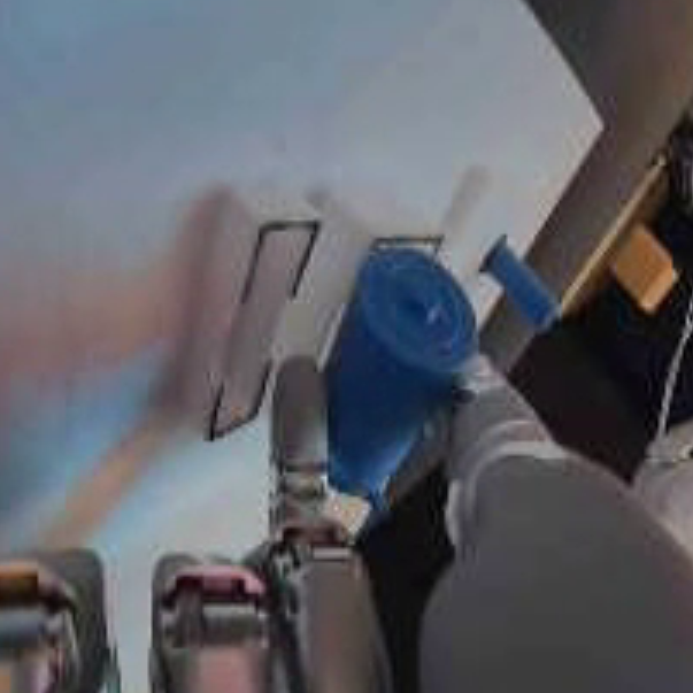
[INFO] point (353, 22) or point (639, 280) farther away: Point (639, 280)
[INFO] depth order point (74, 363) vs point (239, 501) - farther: Point (239, 501)
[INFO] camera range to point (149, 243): 9.5 centimetres
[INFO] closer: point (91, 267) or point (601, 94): Point (91, 267)
